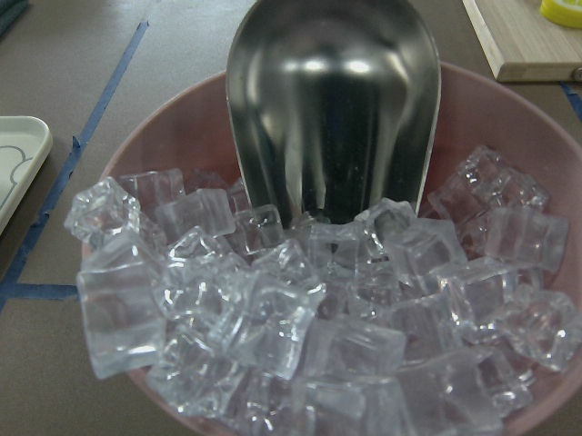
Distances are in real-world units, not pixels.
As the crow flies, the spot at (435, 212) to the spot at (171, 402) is 17 centimeters.
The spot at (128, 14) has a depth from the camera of 47 centimeters.
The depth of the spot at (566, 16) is 38 centimeters.
